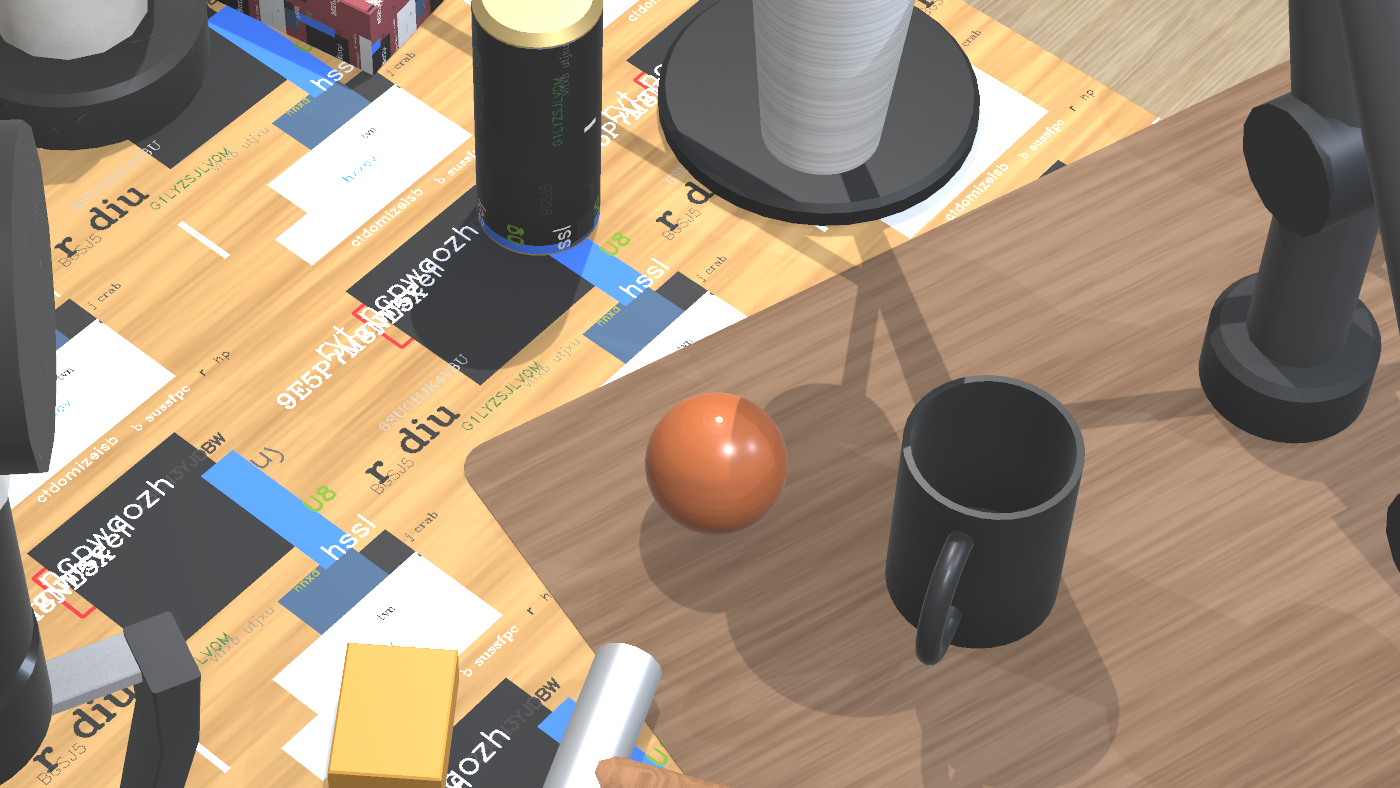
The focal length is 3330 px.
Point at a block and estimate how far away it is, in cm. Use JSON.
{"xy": [394, 717], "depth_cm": 124.9}
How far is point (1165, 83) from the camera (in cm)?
267.4
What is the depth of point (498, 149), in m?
1.373
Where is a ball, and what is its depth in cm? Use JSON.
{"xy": [716, 463], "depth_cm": 129.2}
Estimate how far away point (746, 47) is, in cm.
148.5
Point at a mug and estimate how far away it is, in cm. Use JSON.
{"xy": [971, 551], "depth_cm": 125.5}
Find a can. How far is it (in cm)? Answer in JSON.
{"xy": [537, 121], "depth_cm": 135.3}
